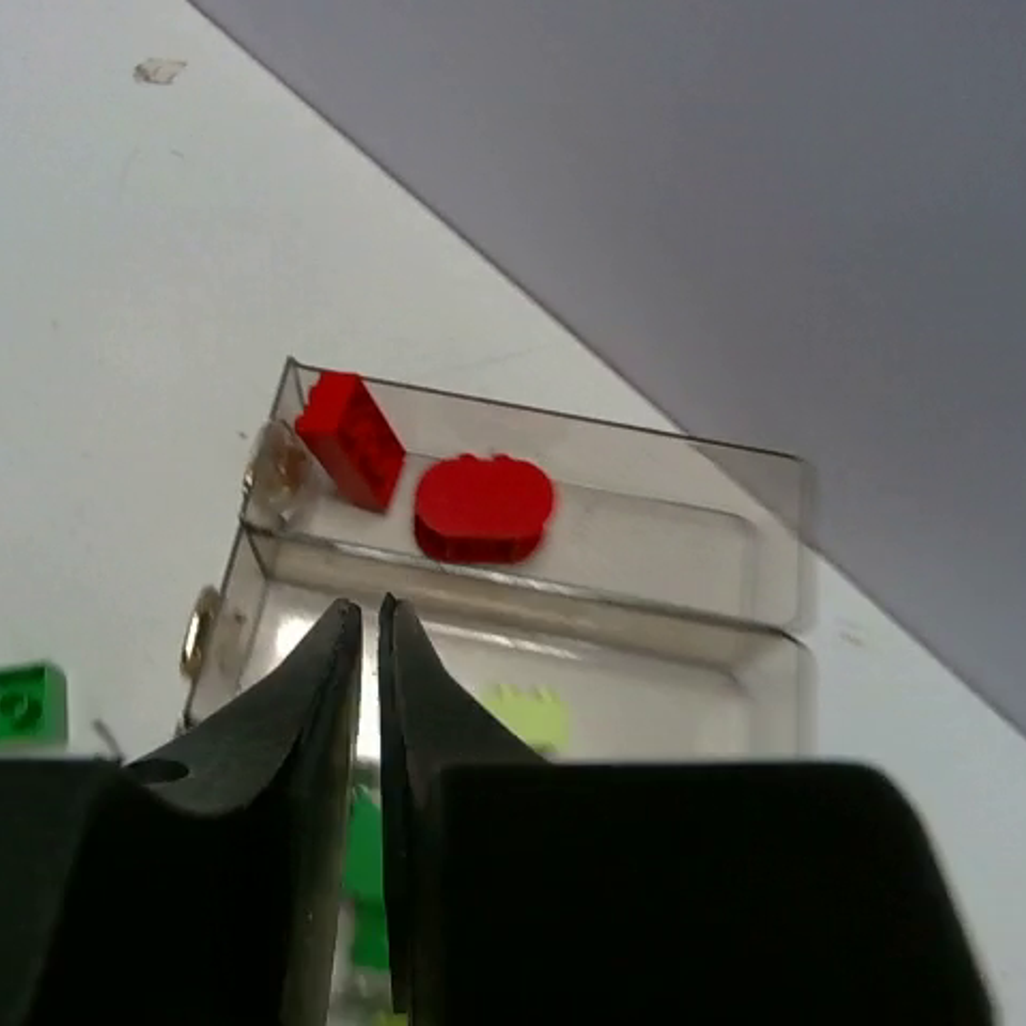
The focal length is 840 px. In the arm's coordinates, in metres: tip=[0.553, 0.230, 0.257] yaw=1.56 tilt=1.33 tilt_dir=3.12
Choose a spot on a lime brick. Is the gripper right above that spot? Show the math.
Lime brick: at (526, 712)
Going straight down, the gripper lands at: (372, 793)
Error right in the image: about 0.061 m
Error up in the image: about 0.027 m
Image right, in the arm's axes = (cos(yaw), sin(yaw)) = (cos(1.56), sin(1.56)) = (0.011, 1.000)
Image up, in the arm's axes = (-sin(yaw), cos(yaw)) = (-1.000, 0.011)
Move = error right * image right + error up * image up = 0.061 * (0.011, 1.000) + 0.027 * (-1.000, 0.011) = (-0.026, 0.061) m
New position = tip + move = (0.553, 0.230) + (-0.026, 0.061) = (0.527, 0.291) m
Length of the move = sqrt((-0.026)^2 + 0.061^2) = 0.066 m
Lined up (within 0.02 m)? 0.066 >= 0.02, so no
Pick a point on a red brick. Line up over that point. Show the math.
Red brick: at (353, 441)
Going straight down, the gripper lands at: (372, 793)
Error right in the image: about -0.011 m
Error up in the image: about 0.138 m
Image right, in the arm's axes = (cos(yaw), sin(yaw)) = (cos(1.56), sin(1.56)) = (0.011, 1.000)
Image up, in the arm's axes = (-sin(yaw), cos(yaw)) = (-1.000, 0.011)
Move = error right * image right + error up * image up = -0.011 * (0.011, 1.000) + 0.138 * (-1.000, 0.011) = (-0.138, -0.009) m
New position = tip + move = (0.553, 0.230) + (-0.138, -0.009) = (0.415, 0.221) m
Length of the move = sqrt((-0.138)^2 + (-0.009)^2) = 0.138 m
Lined up to begin with (within 0.02 m)? 0.138 >= 0.02, so no
